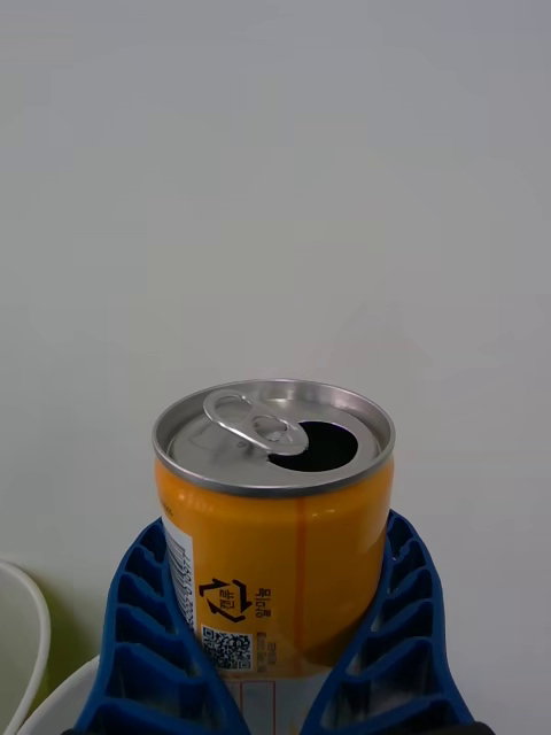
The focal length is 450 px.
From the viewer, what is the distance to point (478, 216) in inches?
8.59

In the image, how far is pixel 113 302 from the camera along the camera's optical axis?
0.279 metres

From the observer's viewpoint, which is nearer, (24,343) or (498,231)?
(498,231)

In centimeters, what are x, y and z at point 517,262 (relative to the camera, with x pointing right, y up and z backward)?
(12.0, 5.3, -21.8)

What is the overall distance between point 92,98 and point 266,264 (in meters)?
0.142

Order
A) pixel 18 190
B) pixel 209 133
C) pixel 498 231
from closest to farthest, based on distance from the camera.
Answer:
pixel 498 231
pixel 209 133
pixel 18 190

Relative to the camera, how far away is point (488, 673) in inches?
10.72

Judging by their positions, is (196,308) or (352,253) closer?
(352,253)

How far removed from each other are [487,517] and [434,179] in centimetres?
18.1

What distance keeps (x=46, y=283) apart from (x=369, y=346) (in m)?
0.207

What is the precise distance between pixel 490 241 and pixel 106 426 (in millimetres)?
252

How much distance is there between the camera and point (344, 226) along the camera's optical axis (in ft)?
0.775

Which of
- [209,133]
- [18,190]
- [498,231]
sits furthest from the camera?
[18,190]

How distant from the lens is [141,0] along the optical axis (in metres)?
0.238

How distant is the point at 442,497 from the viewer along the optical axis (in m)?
0.251

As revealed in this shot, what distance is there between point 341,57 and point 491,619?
1.038ft

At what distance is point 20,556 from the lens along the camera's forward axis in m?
0.352

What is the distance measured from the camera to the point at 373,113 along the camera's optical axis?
223 millimetres

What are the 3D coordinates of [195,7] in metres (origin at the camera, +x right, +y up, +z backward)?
(-0.039, 0.189, -0.232)

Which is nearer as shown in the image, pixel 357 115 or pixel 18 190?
pixel 357 115

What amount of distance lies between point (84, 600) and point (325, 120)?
1.224ft

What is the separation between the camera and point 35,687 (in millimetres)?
271

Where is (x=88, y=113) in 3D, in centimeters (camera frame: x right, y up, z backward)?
(-10.6, 15.0, -26.0)
